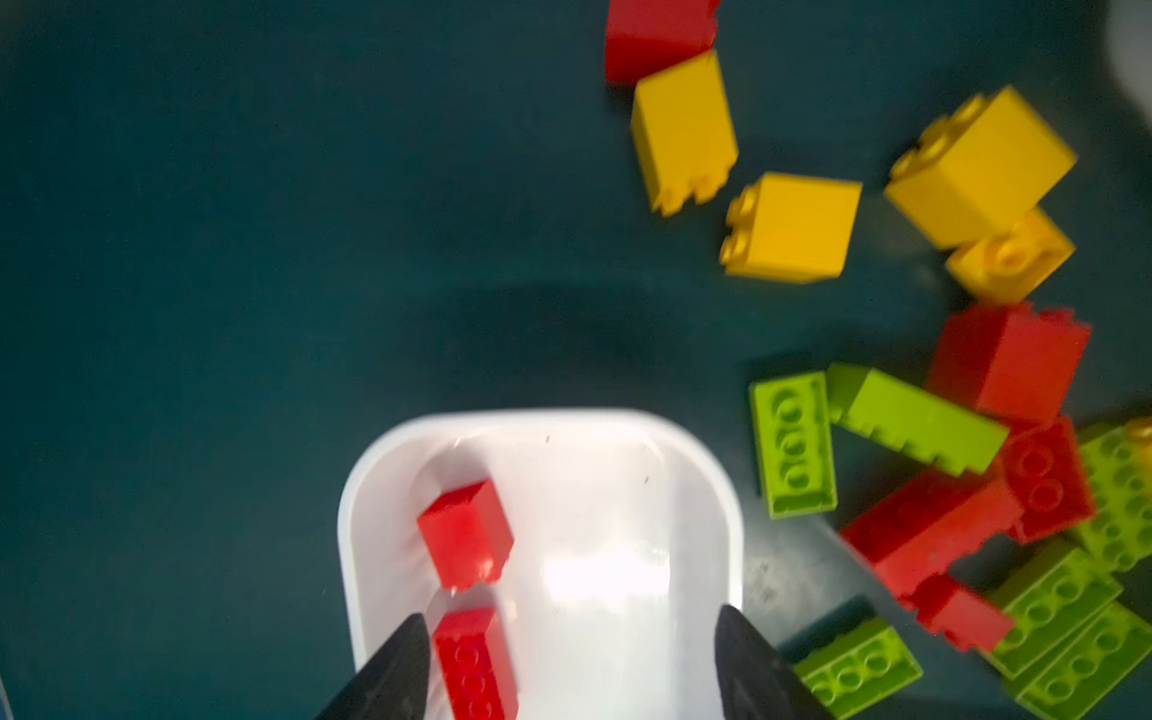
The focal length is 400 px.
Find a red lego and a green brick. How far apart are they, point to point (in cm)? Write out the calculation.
Red lego: at (465, 531), depth ≈ 19.9 cm
Green brick: at (789, 403), depth ≈ 19.7 cm
Offset in the image plane ≈ 16.9 cm
Depth offset = 19.9 - 19.7 = 0.2 cm
Straight-line distance = sqrt(offset in the image plane^2 + depth offset^2) = sqrt(16.9^2 + 0.2^2) = 16.9 cm
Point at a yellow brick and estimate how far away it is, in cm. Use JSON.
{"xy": [990, 158], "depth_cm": 15.7}
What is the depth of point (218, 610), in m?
0.260
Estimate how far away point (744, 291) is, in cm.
20.1
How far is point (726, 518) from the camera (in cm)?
15.2
